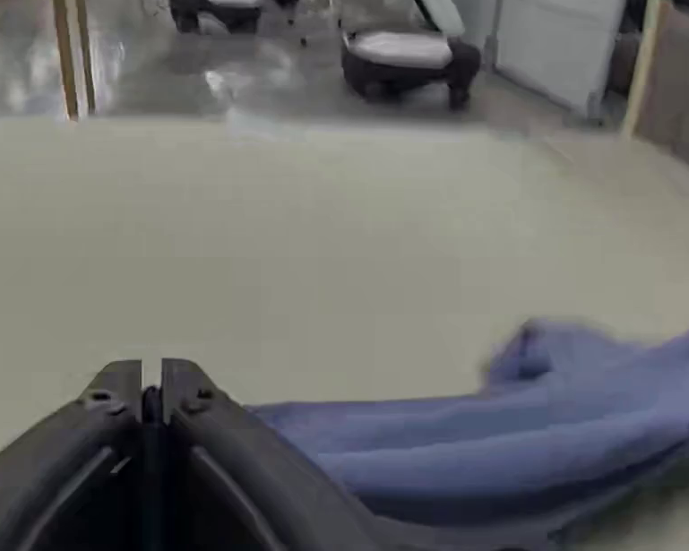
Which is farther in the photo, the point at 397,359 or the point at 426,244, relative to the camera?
the point at 426,244

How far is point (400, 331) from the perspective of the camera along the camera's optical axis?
561 millimetres

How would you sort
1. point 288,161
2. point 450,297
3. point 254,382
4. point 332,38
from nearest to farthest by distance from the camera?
point 254,382 → point 450,297 → point 288,161 → point 332,38

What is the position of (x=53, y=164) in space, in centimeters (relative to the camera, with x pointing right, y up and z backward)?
(-45.8, 16.7, -70.0)

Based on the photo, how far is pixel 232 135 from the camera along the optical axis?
0.903m

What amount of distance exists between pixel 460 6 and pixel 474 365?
367.9 cm

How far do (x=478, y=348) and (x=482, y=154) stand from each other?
1.827 ft

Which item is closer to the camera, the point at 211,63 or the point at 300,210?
the point at 300,210

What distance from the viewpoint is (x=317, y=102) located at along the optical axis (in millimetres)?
2479

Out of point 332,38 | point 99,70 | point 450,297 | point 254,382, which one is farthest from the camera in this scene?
point 332,38

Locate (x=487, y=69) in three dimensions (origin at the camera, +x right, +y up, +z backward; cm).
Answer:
(108.9, 134.8, -340.8)

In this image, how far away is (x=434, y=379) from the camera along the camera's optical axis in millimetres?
513

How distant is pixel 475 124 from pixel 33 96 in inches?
88.73

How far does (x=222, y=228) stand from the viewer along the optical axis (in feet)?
2.137

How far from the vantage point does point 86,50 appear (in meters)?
1.893

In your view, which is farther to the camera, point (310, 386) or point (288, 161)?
point (288, 161)

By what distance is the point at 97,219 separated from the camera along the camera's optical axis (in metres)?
0.613

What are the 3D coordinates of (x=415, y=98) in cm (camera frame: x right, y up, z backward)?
(39.6, 86.9, -253.6)

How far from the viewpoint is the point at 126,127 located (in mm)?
856

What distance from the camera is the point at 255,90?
2519 millimetres

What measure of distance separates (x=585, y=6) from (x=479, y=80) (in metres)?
0.874

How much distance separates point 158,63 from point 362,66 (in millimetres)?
1282

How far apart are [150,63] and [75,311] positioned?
2.744 m
